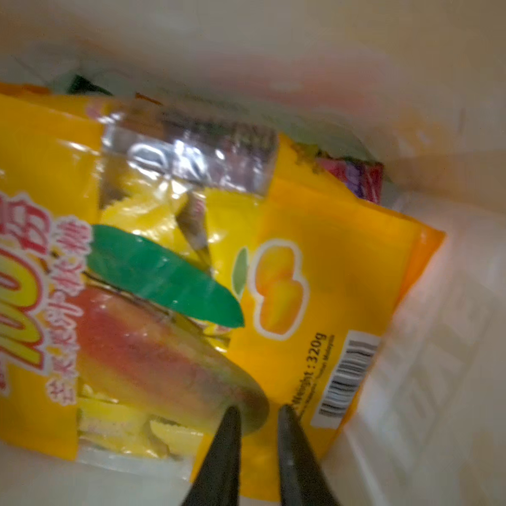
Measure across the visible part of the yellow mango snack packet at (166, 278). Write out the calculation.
True span: about 11.9 cm
Opposite edges: (130, 454), (200, 115)
Span in the image = sqrt((200 - 130)^2 + (454 - 115)^2) = 346 px
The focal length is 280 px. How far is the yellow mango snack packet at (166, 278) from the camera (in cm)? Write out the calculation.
Distance = focal length * true span / span in the image = 280 * 11.9 / 346 = 9.6 cm
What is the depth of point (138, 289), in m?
0.090
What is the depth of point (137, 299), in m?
0.091
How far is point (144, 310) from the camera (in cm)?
9.2
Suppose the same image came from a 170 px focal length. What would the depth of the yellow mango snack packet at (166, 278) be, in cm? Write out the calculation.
Distance = focal length * true span / span in the image = 170 * 11.9 / 346 = 5.8 cm
